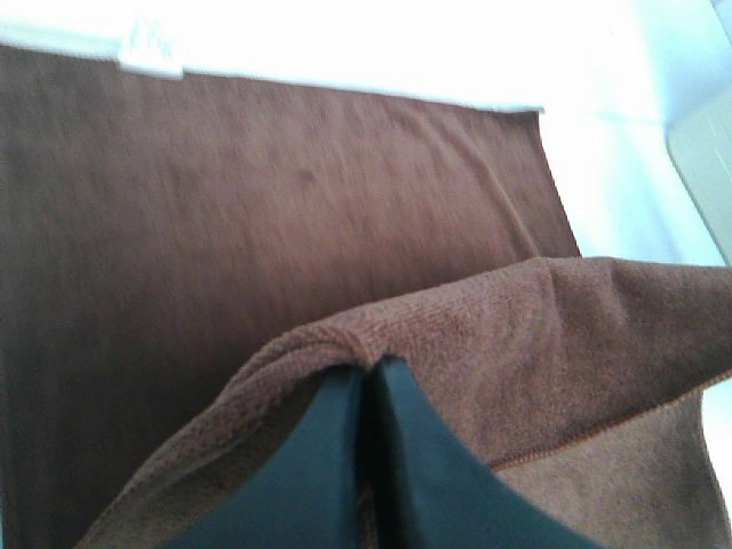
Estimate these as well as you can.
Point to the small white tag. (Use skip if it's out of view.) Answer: x=150, y=47
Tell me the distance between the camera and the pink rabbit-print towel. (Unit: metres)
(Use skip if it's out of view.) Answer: skip
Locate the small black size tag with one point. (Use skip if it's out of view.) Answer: skip
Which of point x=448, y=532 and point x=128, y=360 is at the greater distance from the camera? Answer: Point x=128, y=360
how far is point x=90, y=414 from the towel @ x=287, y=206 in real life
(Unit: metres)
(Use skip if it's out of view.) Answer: 0.13 meters
